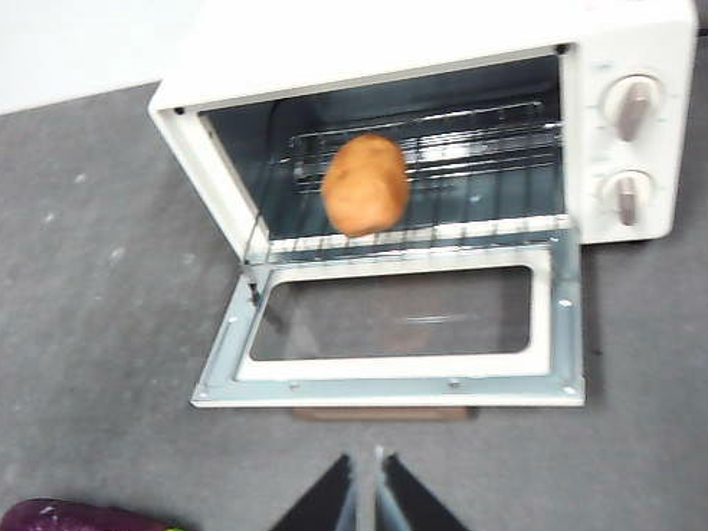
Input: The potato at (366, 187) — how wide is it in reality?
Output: My estimate is 6.2 centimeters.
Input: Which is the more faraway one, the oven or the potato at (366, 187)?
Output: The oven is further.
